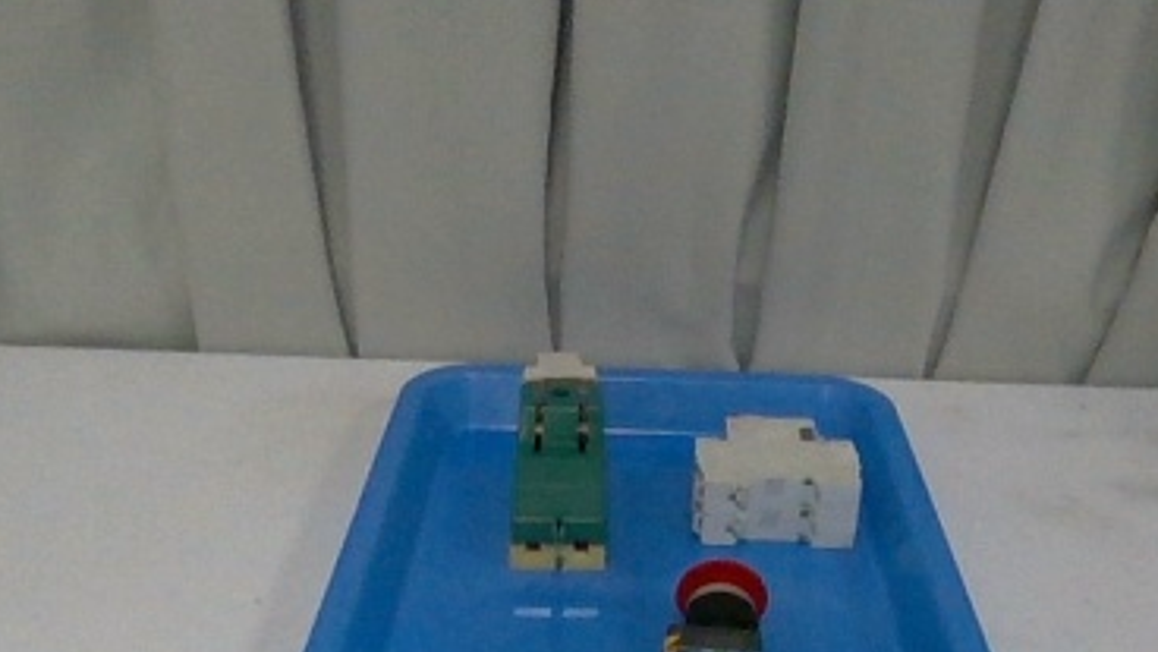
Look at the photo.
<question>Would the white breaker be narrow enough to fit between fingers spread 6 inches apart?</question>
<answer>yes</answer>
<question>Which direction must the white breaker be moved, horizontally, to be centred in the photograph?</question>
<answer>left</answer>
